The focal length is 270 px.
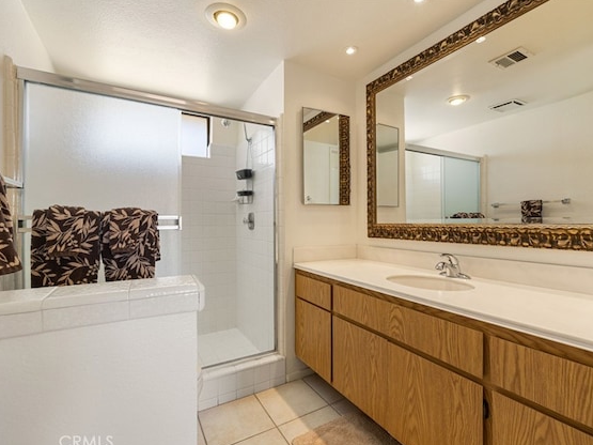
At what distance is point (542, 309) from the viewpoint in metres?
0.86

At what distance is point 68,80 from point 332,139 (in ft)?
5.27

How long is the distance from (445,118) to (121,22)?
6.37 feet

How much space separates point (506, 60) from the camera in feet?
4.25

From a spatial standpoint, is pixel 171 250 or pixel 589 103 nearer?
pixel 589 103

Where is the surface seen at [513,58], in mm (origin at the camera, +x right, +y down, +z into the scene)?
(1058, -799, 1273)

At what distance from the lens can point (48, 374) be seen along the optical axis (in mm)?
663

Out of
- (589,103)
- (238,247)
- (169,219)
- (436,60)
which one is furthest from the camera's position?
(238,247)

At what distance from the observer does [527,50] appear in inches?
48.0

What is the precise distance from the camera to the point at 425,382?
1.03 meters

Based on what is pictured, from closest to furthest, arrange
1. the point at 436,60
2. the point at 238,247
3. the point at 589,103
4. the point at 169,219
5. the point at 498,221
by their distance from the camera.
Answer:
the point at 589,103 < the point at 498,221 < the point at 436,60 < the point at 169,219 < the point at 238,247

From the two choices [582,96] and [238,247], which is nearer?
[582,96]

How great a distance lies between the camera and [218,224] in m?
2.84

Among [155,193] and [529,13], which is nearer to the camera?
[529,13]

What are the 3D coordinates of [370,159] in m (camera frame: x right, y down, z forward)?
(0.57, -0.48, 2.07)

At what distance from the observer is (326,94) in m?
2.13

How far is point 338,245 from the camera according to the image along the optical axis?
2.16 m

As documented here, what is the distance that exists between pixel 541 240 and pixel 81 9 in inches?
99.6

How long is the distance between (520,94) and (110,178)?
7.59 feet

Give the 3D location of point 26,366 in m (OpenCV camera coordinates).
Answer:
(-0.61, 0.32, 0.65)

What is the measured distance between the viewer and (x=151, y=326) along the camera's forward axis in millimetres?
733

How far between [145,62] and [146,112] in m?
0.44

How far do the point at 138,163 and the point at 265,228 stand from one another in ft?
3.15
